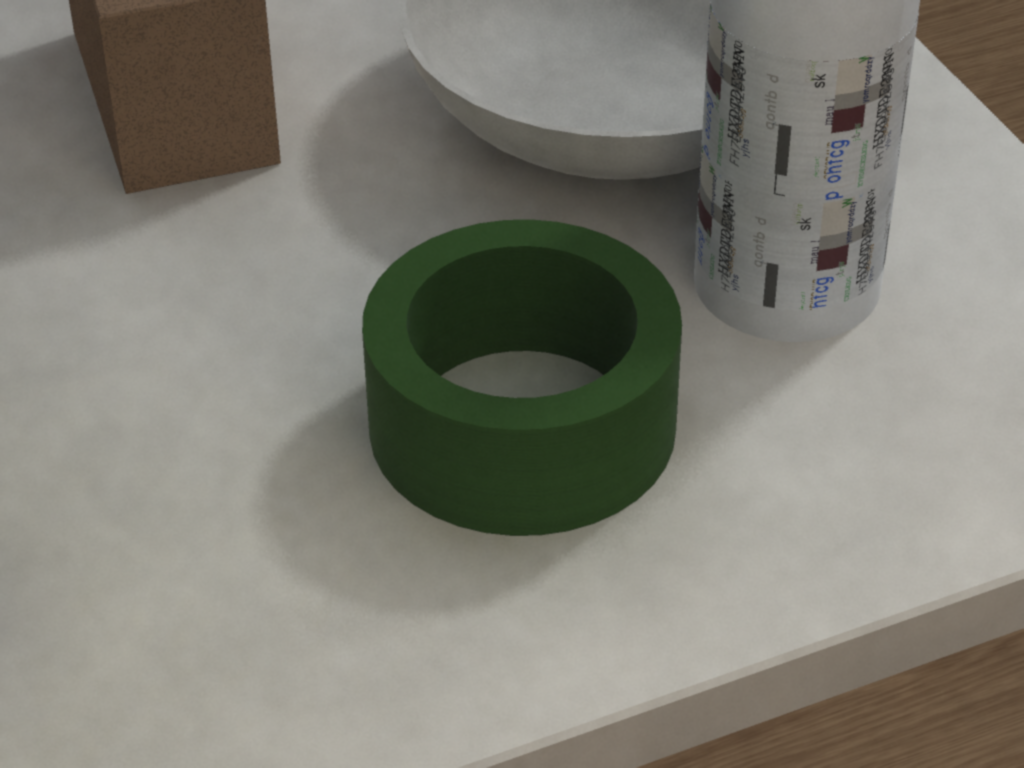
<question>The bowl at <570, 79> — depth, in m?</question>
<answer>0.927</answer>
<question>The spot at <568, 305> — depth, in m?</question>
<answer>0.793</answer>
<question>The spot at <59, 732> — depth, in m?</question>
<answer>0.687</answer>
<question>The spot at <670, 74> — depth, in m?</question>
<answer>0.929</answer>
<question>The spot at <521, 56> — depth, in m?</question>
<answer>0.935</answer>
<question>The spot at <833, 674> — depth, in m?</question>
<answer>0.723</answer>
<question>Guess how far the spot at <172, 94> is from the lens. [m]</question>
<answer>0.856</answer>
